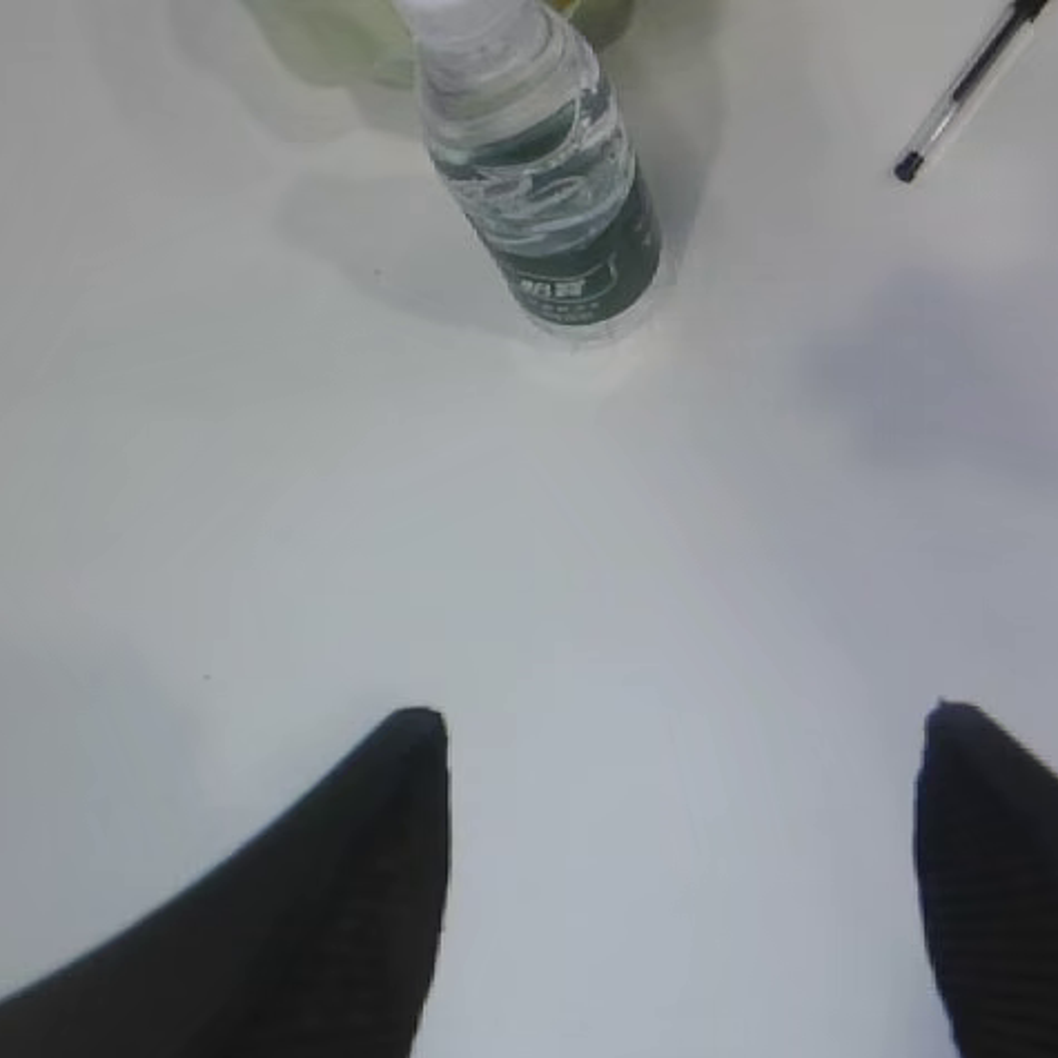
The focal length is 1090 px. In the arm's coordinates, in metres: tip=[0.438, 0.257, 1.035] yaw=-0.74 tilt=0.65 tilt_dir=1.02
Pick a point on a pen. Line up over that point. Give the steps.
Pen: pixel (954, 99)
Spot straight below the gripper: (775, 797)
Offset right in the picture ≈ 0.074 m
Offset up in the picture ≈ 0.264 m
Picture right, in the arm's axes = (cos(yaw), sin(yaw)) = (cos(-0.74), sin(-0.74)) = (0.738, -0.674)
Picture up, in the arm's axes = (-sin(yaw), cos(yaw)) = (0.674, 0.738)
Move = offset right * picture right + offset up * picture up = 0.074 * (0.738, -0.674) + 0.264 * (0.674, 0.738) = (0.233, 0.145) m
New position = tip + move = (0.438, 0.257) + (0.233, 0.145) = (0.671, 0.402) m
Length of the move = sqrt(0.233^2 + 0.145^2) = 0.274 m
Lined up already (within 0.02 m)? 0.274 >= 0.02, so no
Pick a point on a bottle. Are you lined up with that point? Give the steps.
Bottle: pixel (529, 143)
Spot straight below the gripper: (775, 797)
Offset right in the picture ≈ -0.059 m
Offset up in the picture ≈ 0.172 m
Picture right, in the arm's axes = (cos(yaw), sin(yaw)) = (cos(-0.74), sin(-0.74)) = (0.738, -0.674)
Picture up, in the arm's axes = (-sin(yaw), cos(yaw)) = (0.674, 0.738)
Move = offset right * picture right + offset up * picture up = -0.059 * (0.738, -0.674) + 0.172 * (0.674, 0.738) = (0.072, 0.167) m
New position = tip + move = (0.438, 0.257) + (0.072, 0.167) = (0.510, 0.424) m
Length of the move = sqrt(0.072^2 + 0.167^2) = 0.182 m
Lined up (within 0.02 m)? 0.182 >= 0.02, so no
